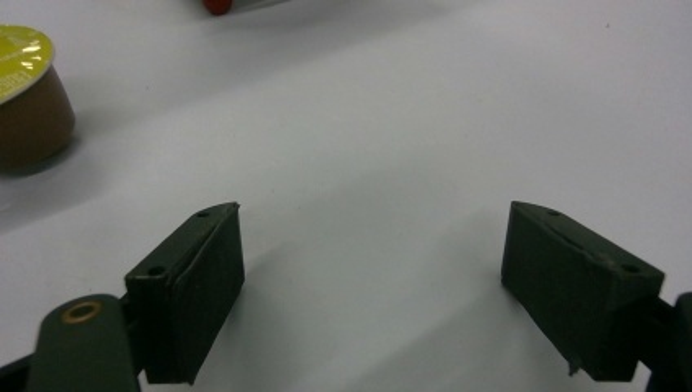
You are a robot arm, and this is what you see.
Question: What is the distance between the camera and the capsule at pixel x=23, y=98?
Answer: Maybe 10.4 cm.

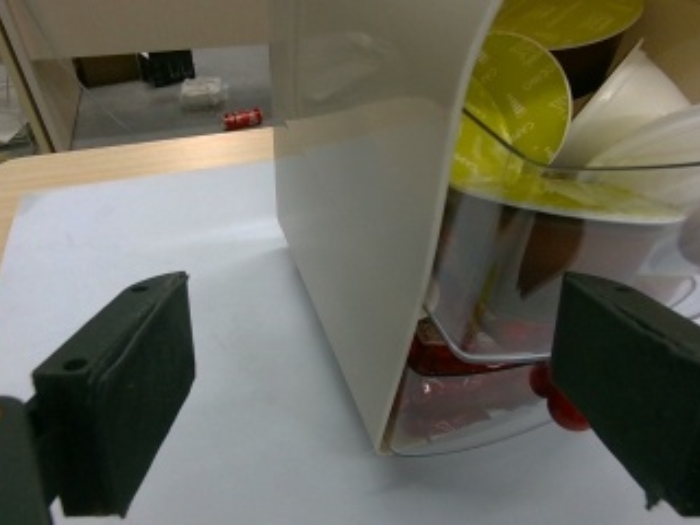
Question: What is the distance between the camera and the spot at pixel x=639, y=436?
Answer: Maybe 7.6 cm.

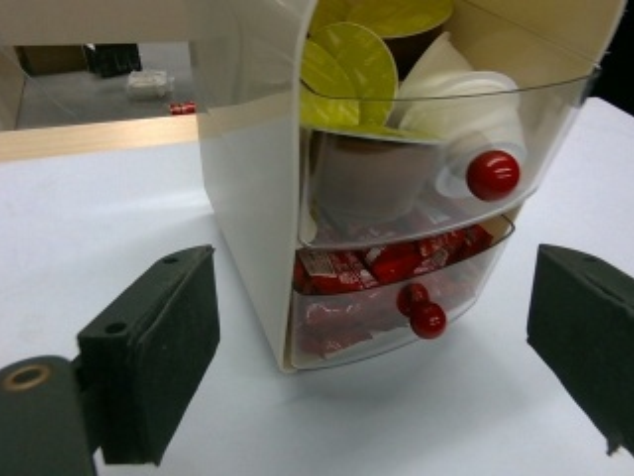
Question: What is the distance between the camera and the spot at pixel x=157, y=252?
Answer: Maybe 29.0 cm.

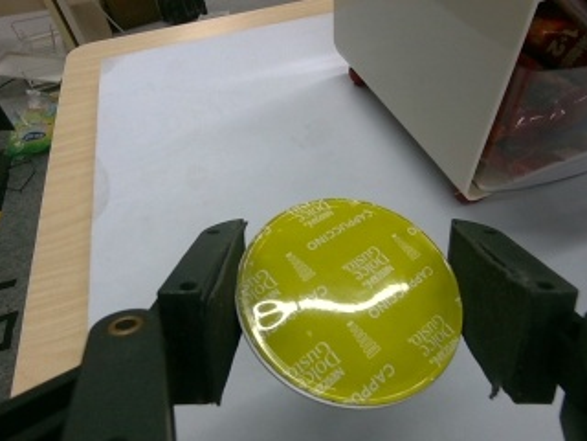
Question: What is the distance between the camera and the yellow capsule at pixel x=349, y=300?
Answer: Maybe 8.8 cm.

